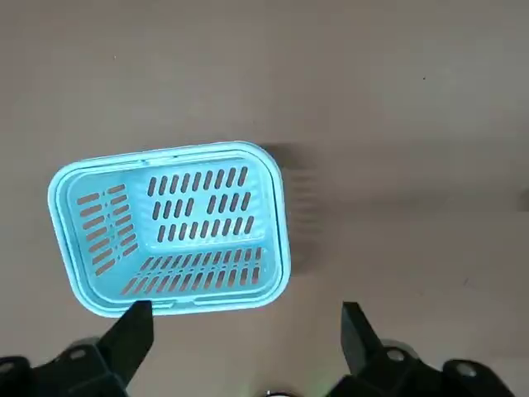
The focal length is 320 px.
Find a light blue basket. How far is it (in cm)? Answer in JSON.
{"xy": [178, 227], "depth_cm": 62.7}
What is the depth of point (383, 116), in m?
0.562
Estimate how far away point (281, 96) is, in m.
0.563
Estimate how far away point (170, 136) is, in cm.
58.9
